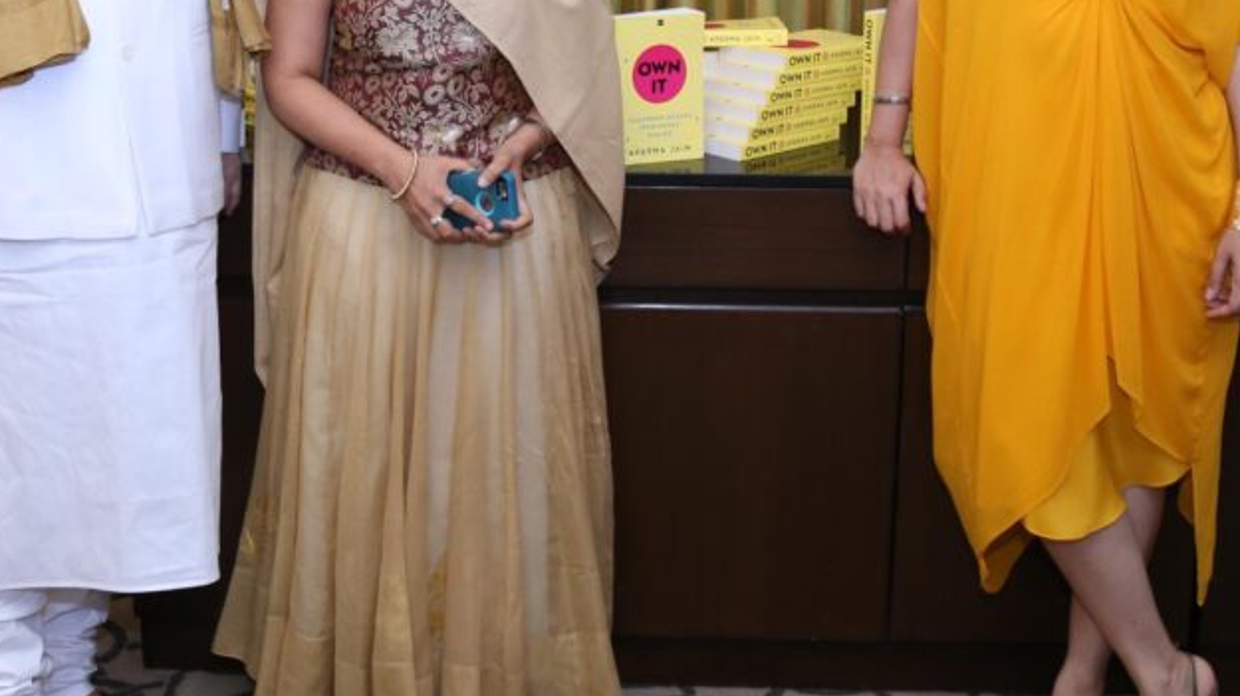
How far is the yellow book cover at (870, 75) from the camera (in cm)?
268.2
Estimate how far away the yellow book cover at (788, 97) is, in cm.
270.1
